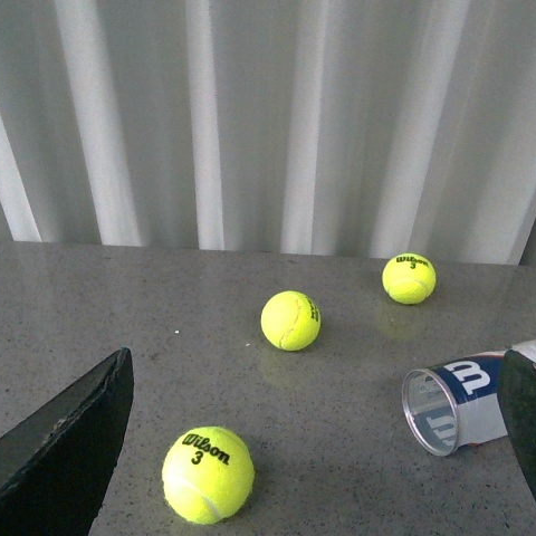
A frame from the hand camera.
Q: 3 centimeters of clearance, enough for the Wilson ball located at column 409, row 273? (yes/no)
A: no
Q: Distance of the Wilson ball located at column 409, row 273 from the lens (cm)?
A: Somewhere near 58.1 centimeters.
